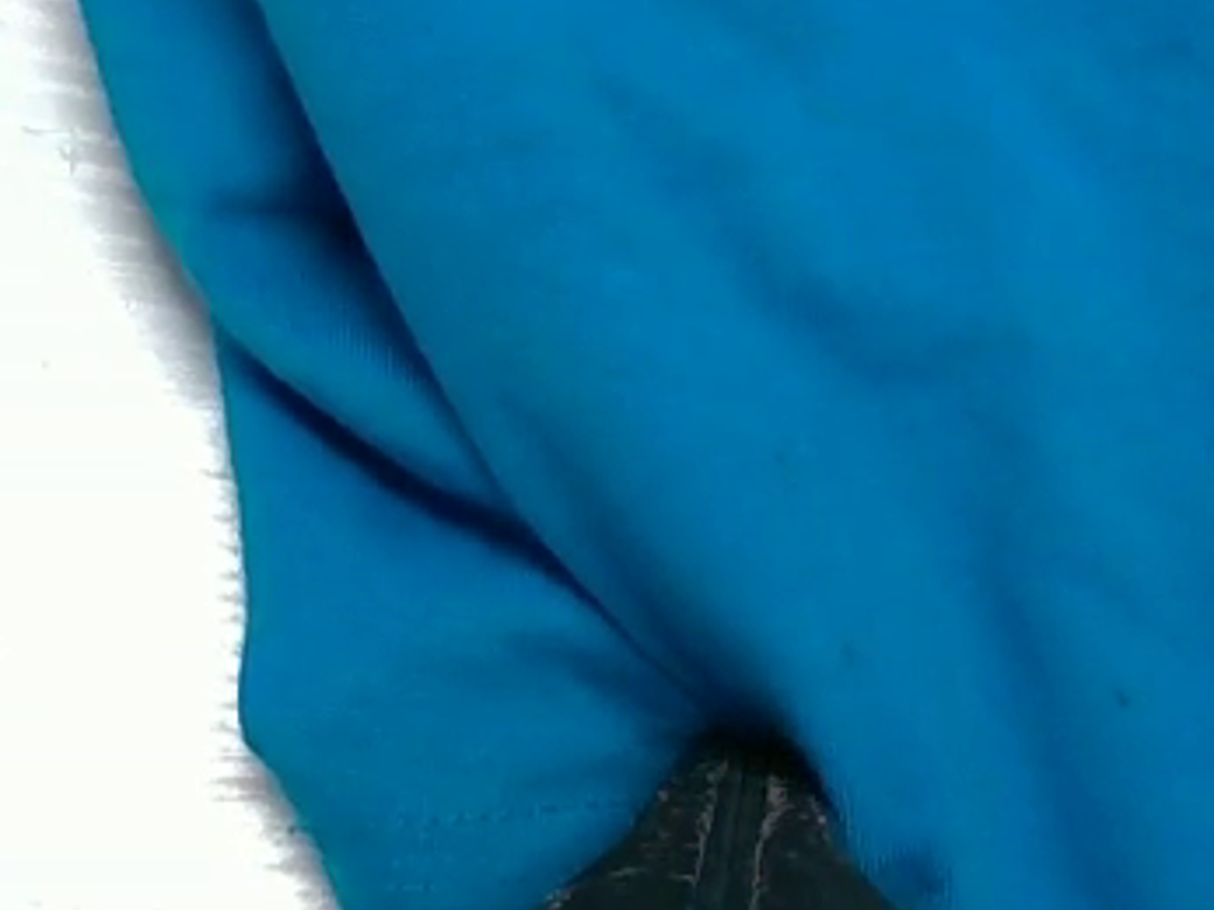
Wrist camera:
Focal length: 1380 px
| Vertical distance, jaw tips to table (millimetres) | 16 |
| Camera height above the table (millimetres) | 158 |
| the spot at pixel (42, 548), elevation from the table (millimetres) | 0 |
